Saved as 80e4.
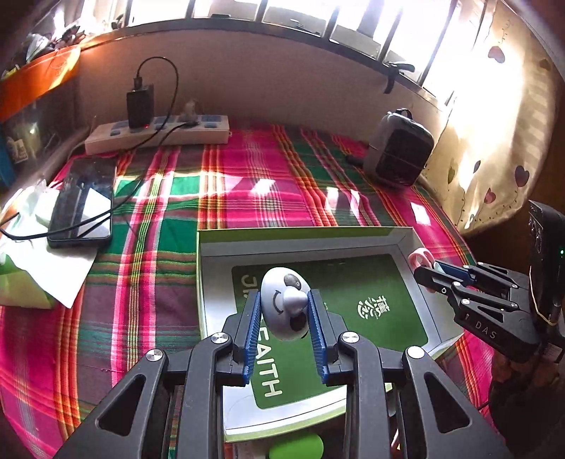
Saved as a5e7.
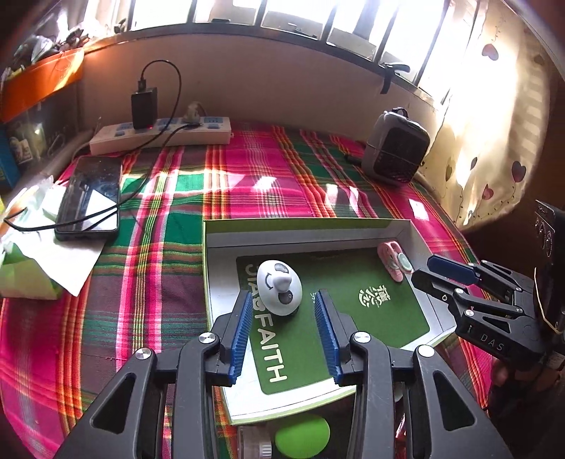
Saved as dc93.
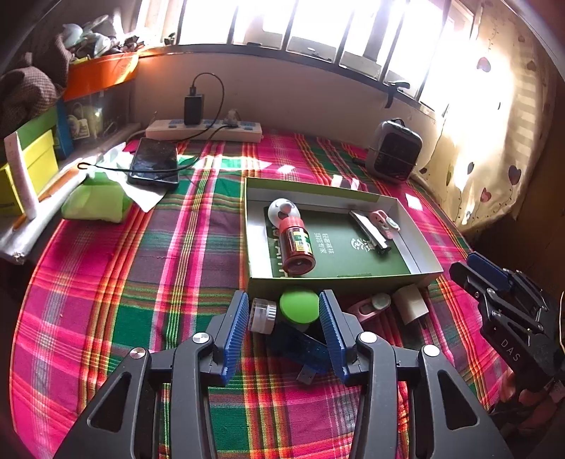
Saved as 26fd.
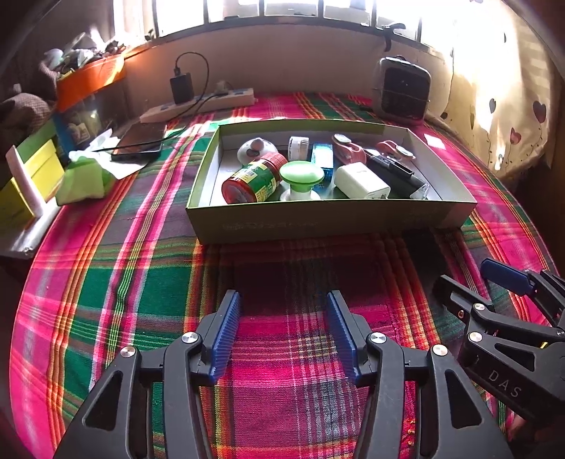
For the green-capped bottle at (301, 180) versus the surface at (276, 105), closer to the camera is the green-capped bottle at (301, 180).
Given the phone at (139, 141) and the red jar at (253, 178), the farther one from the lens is the phone.
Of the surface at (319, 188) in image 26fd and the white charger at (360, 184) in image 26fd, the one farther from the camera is the surface at (319, 188) in image 26fd.
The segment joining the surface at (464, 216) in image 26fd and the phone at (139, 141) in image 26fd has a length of 16 inches.
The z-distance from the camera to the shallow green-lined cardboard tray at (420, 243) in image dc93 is 10 inches.
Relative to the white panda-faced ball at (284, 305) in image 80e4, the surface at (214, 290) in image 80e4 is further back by 2 inches.
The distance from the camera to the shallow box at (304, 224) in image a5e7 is 8 inches.
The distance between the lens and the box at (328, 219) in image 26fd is 5 inches.
